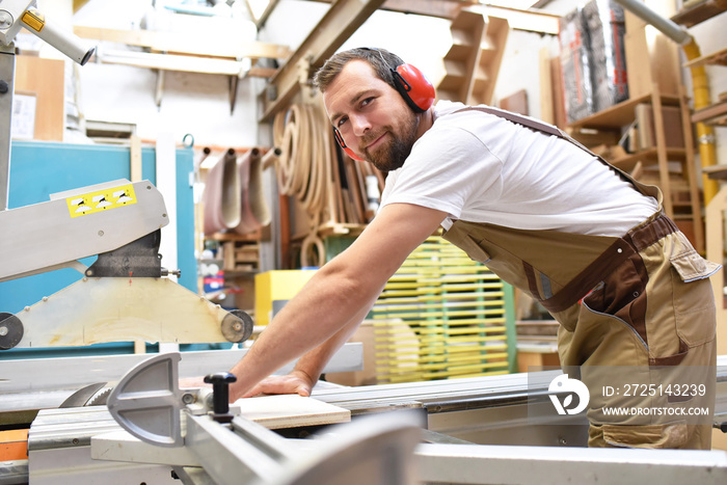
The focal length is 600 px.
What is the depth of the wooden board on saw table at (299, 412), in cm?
100.0
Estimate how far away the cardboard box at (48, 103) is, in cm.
263.1
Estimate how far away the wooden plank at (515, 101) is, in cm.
493.0
